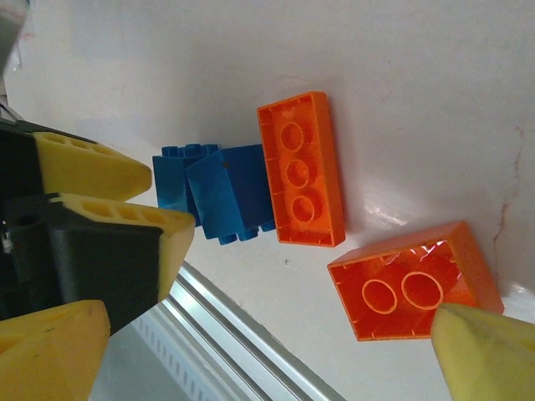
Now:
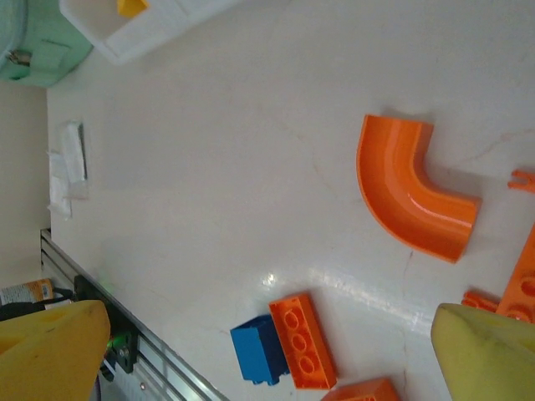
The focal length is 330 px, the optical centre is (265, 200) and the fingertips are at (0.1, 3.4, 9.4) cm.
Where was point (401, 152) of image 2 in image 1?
out of view
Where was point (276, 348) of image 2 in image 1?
[257, 184]
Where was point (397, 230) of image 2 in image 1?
out of view
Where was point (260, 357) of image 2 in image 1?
[228, 198]
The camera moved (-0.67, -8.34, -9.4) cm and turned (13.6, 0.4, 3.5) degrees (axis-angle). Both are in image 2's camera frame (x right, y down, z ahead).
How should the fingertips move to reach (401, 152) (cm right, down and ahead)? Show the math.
Match in image 1: out of view, so can't triangulate
Depth by eye ≈ 17.2 cm
Right of the camera = (x - centre x) * depth / focal length = (401 - 265) * 17.2 / 330 = 7.1 cm
Down from the camera = (y - centre y) * depth / focal length = (152 - 200) * 17.2 / 330 = -2.5 cm
From the fingertips = (right, down, depth) - fingertips = (7.1, -2.5, 17.2) - (0.1, 3.4, 9.4) = (7.0, -5.9, 7.8) cm
Between the fingers? no
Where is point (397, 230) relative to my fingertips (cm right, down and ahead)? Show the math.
Match in image 1: out of view, so can't triangulate
Depth by eye ≈ 17.5 cm
Right of the camera = (x - centre x) * depth / focal length = (397 - 265) * 17.5 / 330 = 7.0 cm
Down from the camera = (y - centre y) * depth / focal length = (230 - 200) * 17.5 / 330 = 1.6 cm
From the fingertips = (right, down, depth) - fingertips = (7.0, 1.6, 17.5) - (0.1, 3.4, 9.4) = (6.9, -1.8, 8.1) cm
Between the fingers? no
